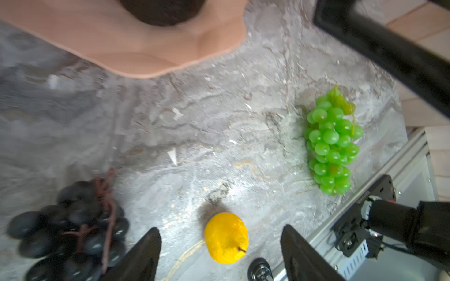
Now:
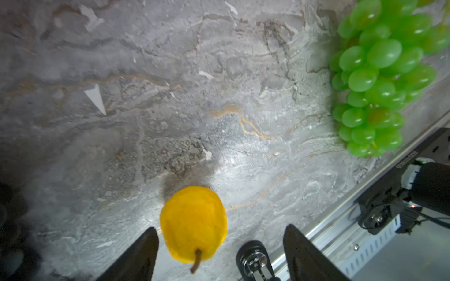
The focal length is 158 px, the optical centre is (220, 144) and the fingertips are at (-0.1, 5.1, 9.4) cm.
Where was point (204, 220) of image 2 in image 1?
[237, 231]
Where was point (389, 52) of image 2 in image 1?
[333, 137]
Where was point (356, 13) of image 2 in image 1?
[315, 114]
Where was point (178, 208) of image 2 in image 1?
[220, 225]
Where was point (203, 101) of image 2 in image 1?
[231, 157]
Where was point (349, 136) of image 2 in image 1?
[320, 180]
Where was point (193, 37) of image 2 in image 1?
[227, 122]
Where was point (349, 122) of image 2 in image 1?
[318, 171]
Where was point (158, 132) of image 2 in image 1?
[204, 176]
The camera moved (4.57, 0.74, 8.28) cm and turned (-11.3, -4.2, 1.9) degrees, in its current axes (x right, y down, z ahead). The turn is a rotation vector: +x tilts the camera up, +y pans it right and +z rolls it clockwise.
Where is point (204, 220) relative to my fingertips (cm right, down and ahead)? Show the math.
Same point in image 1: (237, 231)
Lens distortion: small
Corrected for the turn = (237, 231) rotated by (11.3, 4.2, -1.9) degrees = (249, 194)
Shift in x = 249 − 204 = 45 px
Pixels from centre = 249 − 220 = 29 px
Depth = (focal length × move right − pixels from centre × move ahead) ÷ shift = (158 × 4.57 − 29 × 8.28) ÷ 45 = (722.06 − 240.12) ÷ 45 = 481.94 ÷ 45 = 10.7 cm
Right of the camera ≈ -1.1 cm
Down from the camera ≈ 4.8 cm
Offset = (right, down, depth) − fingertips = (-1.1, 4.8, 10.7) − (-0.1, 5.1, 9.4) = (-1.0, -0.3, 1.3) cm
If I closed now, would that point be between the fingertips? maybe
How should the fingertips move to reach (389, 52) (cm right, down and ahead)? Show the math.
Same point in image 1: (333, 137)
Lens distortion: small, but non-square pixels can throw off triangulation
Depth by eye ≈ 11.5 cm
Right of the camera ≈ 12.3 cm
Down from the camera ≈ -6.3 cm
Offset = (right, down, depth) − fingertips = (12.3, -6.3, 11.5) − (-0.1, 5.1, 9.4) = (12.4, -11.4, 2.1) cm
If I closed now, would that point be between the fingertips? no
